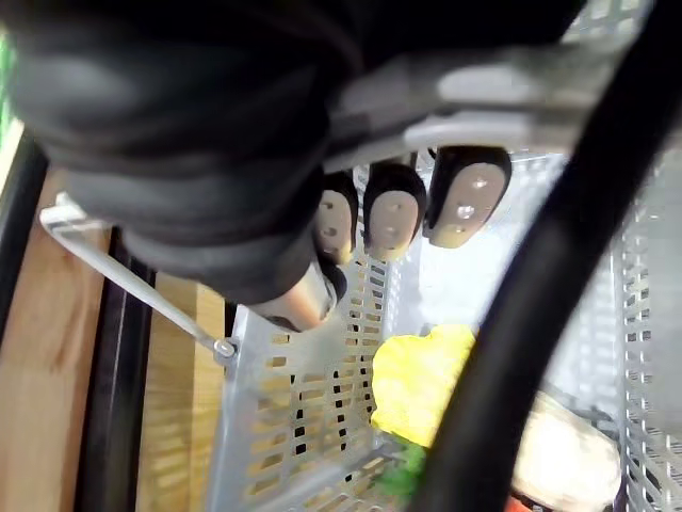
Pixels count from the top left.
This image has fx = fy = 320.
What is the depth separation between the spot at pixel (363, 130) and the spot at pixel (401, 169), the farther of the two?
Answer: Approximately 0.8 inches
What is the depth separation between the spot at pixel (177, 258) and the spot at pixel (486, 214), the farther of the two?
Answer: Approximately 1.0 inches
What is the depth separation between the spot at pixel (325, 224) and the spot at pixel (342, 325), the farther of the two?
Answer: Approximately 8.7 inches
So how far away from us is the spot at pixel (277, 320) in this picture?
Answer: Approximately 3.9 inches
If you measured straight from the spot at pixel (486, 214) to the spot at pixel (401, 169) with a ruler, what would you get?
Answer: Approximately 1.1 inches
